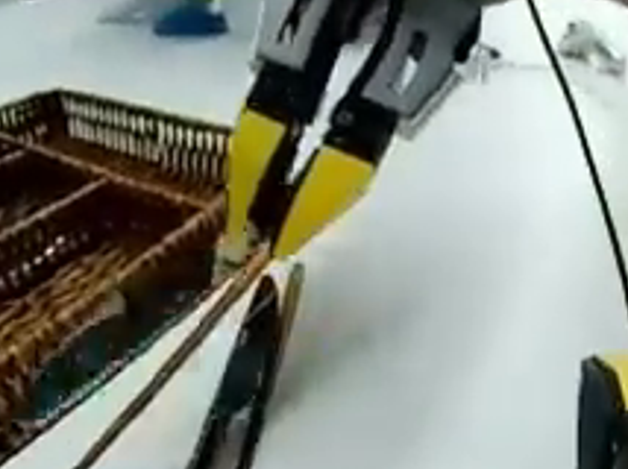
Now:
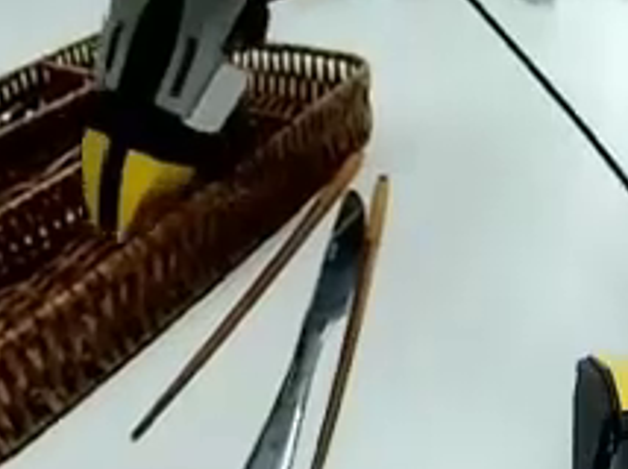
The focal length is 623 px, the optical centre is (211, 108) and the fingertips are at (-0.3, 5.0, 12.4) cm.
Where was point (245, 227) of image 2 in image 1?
[154, 311]
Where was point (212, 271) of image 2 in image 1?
[120, 354]
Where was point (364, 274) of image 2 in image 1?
[273, 359]
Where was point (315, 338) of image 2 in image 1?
[221, 422]
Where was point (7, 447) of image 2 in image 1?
out of view
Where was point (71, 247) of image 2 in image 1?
out of view
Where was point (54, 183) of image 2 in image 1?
out of view
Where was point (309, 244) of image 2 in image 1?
[221, 328]
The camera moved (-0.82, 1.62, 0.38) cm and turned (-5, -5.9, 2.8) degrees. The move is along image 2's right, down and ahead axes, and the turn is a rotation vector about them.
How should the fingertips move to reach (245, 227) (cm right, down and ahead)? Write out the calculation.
Match in image 1: (154, 311)
Lens distortion: too large to triangulate
Depth by eye ≈ 30.7 cm
Right of the camera = (x - centre x) * depth / focal length = (245 - 211) * 30.7 / 623 = 1.7 cm
Down from the camera = (y - centre y) * depth / focal length = (227 - 108) * 30.7 / 623 = 5.9 cm
Offset = (right, down, depth) - fingertips = (1.7, 5.9, 30.7) - (-0.3, 5.0, 12.4) = (2.0, 0.9, 18.3) cm
Would the fingertips close on that exact spot? no
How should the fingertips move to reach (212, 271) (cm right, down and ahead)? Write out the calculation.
Match in image 1: (120, 354)
Lens distortion: too large to triangulate
Depth by eye ≈ 29.3 cm
Right of the camera = (x - centre x) * depth / focal length = (212 - 211) * 29.3 / 623 = 0.0 cm
Down from the camera = (y - centre y) * depth / focal length = (271 - 108) * 29.3 / 623 = 7.7 cm
Offset = (right, down, depth) - fingertips = (0.0, 7.7, 29.3) - (-0.3, 5.0, 12.4) = (0.3, 2.7, 16.9) cm
Would the fingertips close on that exact spot? no
